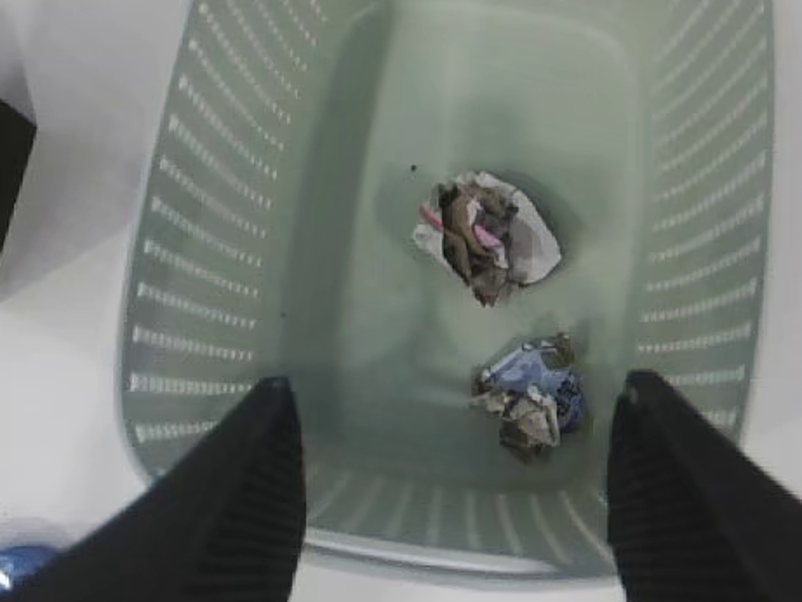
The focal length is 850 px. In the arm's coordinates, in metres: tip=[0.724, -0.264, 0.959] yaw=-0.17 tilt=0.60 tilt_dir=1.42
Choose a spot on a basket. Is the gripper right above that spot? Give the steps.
Basket: at (536, 13)
Spot straight below the gripper: (450, 382)
Gap right in the picture: about 0.033 m
Gap up in the picture: about 0.137 m
Picture right, in the arm's axes = (cos(yaw), sin(yaw)) = (cos(-0.17), sin(-0.17)) = (0.986, -0.169)
Picture up, in the arm's axes = (-sin(yaw), cos(yaw)) = (0.169, 0.986)
Move = gap right * picture right + gap up * picture up = 0.033 * (0.986, -0.169) + 0.137 * (0.169, 0.986) = (0.056, 0.130) m
Target = tip + move = (0.724, -0.264) + (0.056, 0.130) = (0.780, -0.134) m
Length of the move = sqrt(0.056^2 + 0.130^2) = 0.142 m
Lined up (within 0.02 m)? 0.142 >= 0.02, so no
